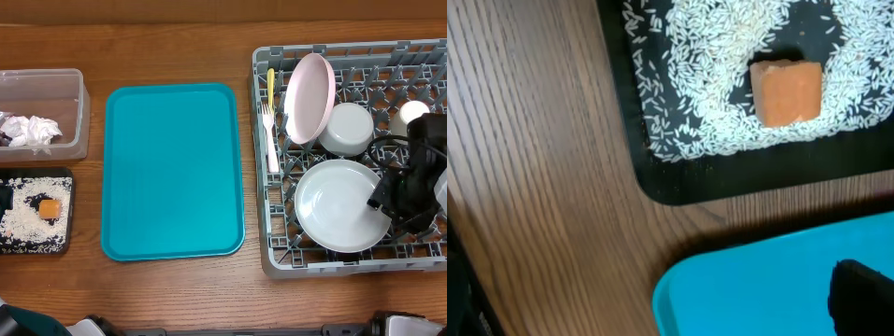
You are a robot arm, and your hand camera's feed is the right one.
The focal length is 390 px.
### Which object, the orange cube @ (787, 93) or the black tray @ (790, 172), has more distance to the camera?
the black tray

